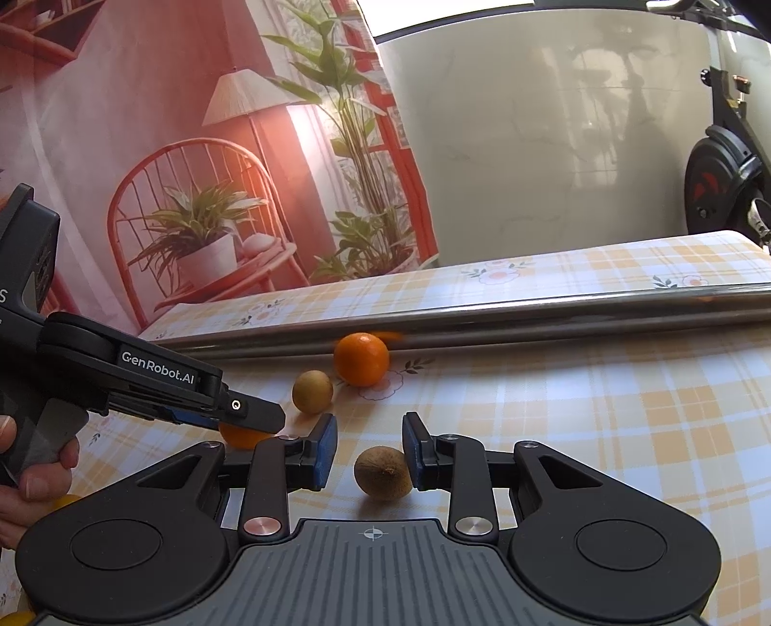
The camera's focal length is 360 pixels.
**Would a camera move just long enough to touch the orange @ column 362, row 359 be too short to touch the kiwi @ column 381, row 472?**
no

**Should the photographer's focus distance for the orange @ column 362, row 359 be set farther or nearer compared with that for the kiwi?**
farther

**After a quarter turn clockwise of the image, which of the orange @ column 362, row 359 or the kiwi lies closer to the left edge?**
the kiwi

